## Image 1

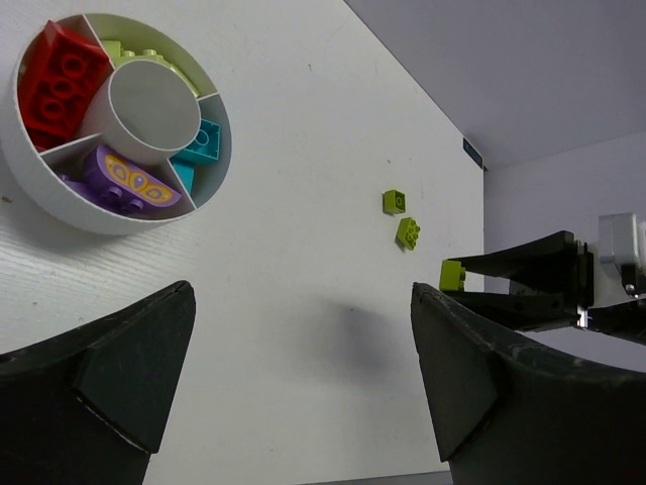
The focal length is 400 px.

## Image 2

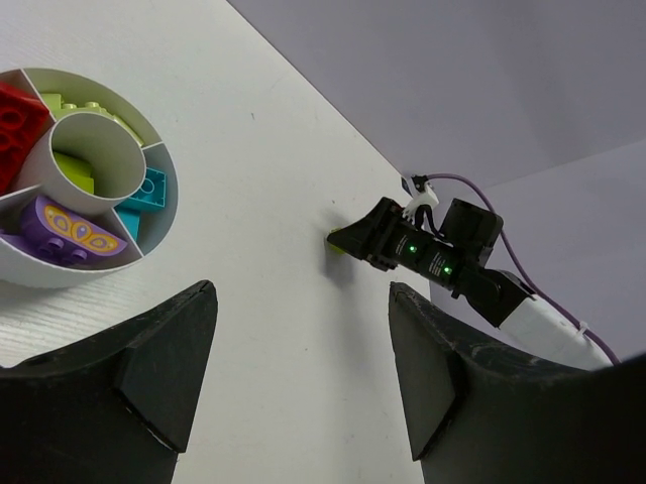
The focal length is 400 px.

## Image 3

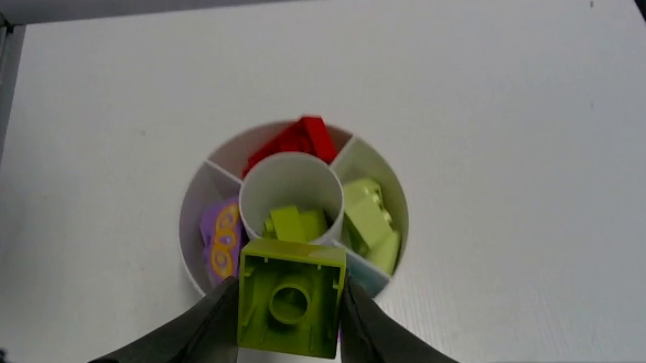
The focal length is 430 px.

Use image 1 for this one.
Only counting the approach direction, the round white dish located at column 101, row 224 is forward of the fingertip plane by 4.2 inches.
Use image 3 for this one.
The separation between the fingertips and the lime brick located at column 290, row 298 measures 0.6 inches.
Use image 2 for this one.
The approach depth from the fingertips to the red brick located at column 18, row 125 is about 5.1 inches.
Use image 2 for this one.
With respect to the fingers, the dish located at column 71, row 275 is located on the left.
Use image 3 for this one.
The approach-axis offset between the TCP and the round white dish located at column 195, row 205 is 4.7 inches.
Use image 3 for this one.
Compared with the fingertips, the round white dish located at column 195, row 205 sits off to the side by 2.8 inches left.
